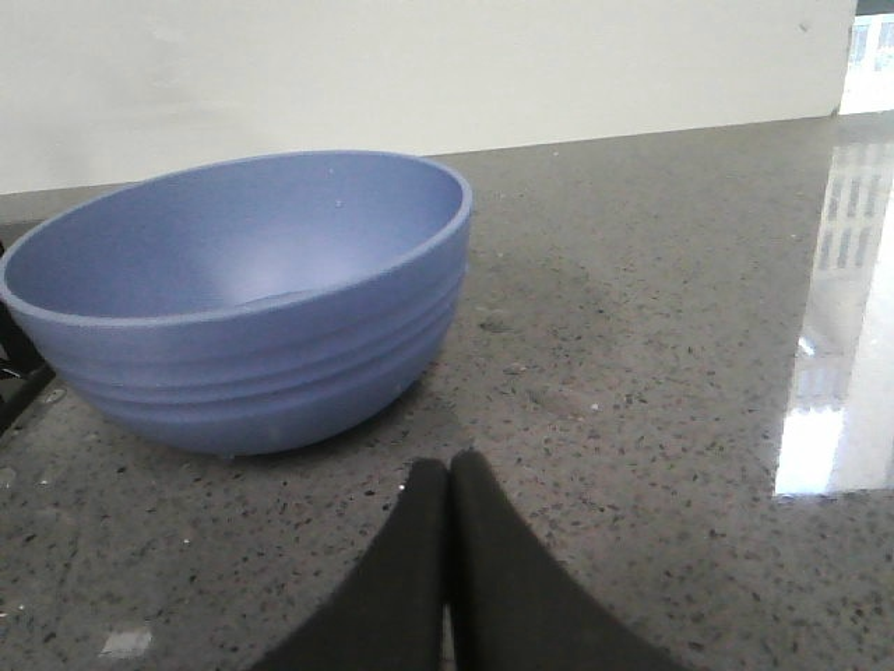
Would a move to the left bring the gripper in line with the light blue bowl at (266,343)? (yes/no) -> Yes
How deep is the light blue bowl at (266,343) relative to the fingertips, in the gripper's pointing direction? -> 5.8 centimetres
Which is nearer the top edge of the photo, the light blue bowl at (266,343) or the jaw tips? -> The light blue bowl at (266,343)
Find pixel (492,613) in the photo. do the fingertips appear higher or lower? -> Higher
